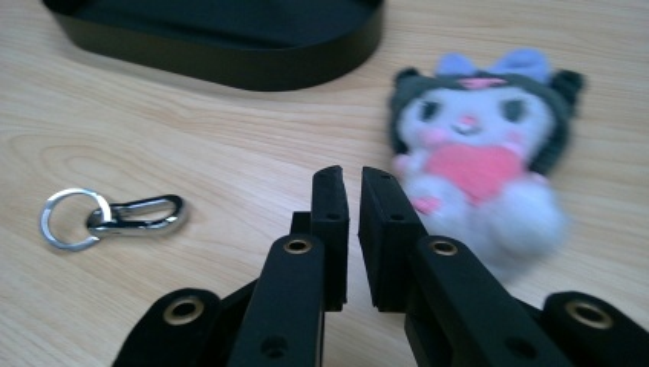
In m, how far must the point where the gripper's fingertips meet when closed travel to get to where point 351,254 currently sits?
0.043

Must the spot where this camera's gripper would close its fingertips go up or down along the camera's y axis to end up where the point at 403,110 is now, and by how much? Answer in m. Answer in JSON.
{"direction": "up", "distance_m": 0.040}

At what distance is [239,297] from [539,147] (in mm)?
138

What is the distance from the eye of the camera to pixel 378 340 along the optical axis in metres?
0.125

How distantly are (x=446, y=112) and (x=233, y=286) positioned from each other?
117 millimetres

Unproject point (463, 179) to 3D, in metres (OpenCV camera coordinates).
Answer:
(0.052, -0.001, 0.123)

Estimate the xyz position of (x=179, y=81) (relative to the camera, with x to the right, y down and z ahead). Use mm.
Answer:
(-102, -72, 235)

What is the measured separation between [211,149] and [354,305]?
0.119 meters

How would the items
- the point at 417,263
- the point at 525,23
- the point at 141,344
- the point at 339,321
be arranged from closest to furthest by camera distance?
the point at 141,344 < the point at 417,263 < the point at 339,321 < the point at 525,23

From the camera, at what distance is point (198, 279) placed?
5.70 inches

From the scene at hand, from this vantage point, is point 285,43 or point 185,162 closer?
point 185,162

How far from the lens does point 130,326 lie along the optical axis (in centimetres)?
13.4

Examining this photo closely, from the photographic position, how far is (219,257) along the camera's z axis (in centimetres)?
15.0

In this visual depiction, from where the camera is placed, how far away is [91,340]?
5.19 inches

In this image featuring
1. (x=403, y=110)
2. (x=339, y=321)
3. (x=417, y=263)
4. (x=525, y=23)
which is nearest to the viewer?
(x=417, y=263)

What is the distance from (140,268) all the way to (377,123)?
0.473ft

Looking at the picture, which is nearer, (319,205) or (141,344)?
(141,344)

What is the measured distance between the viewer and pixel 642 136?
0.177m

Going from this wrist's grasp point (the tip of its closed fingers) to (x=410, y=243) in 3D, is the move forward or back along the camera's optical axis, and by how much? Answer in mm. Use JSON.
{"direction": "back", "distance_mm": 37}

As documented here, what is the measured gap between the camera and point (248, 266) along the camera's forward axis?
14.7cm

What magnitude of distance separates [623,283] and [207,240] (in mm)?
176

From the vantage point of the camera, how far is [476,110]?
13.8 centimetres

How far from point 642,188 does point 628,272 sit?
0.163 ft

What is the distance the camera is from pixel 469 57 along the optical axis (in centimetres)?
23.0

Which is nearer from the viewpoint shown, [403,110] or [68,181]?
[403,110]

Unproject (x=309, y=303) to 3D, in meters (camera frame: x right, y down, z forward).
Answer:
(-0.002, 0.020, 0.056)

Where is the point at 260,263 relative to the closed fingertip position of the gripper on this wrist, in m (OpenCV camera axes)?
(-0.037, 0.029, 0.035)
